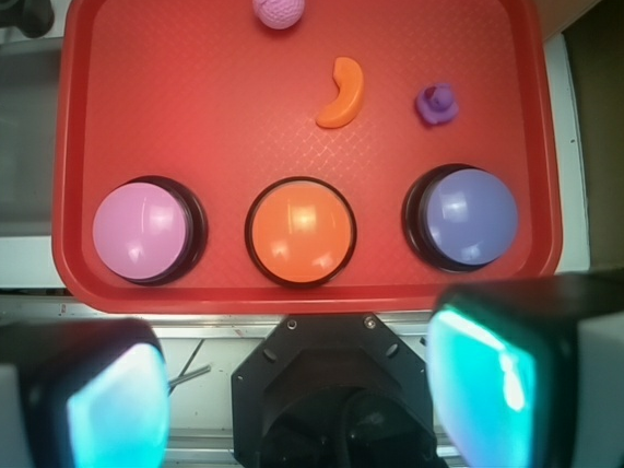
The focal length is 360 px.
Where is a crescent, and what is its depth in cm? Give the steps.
Location: (343, 94)
Endpoints: (333, 128), (355, 61)
Size in pixels = √((355 - 333)² + (128 - 61)²) = 71 px
Physical size ≈ 5.9 cm
Depth = focal length · physical size / size in pixels = 360 · 5.9 / 71 = 29.9 cm
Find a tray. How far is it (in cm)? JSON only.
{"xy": [189, 86], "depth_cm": 30.1}
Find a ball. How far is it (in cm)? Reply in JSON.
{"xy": [278, 0], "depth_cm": 28.1}
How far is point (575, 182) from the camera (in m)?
0.306
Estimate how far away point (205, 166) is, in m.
0.296
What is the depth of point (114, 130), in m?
0.297
